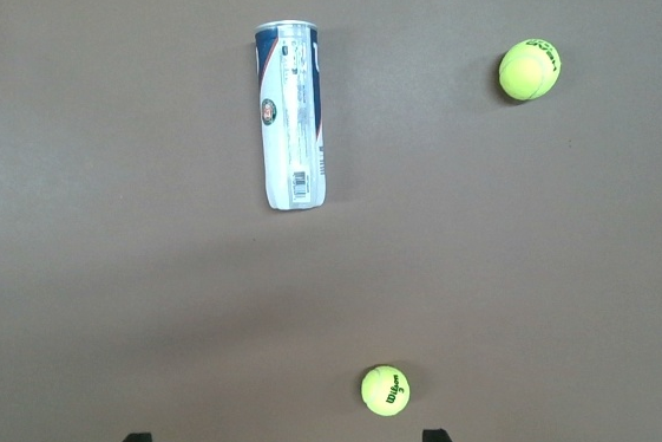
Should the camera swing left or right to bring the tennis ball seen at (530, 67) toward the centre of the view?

Right

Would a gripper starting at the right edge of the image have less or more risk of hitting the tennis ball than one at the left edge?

More

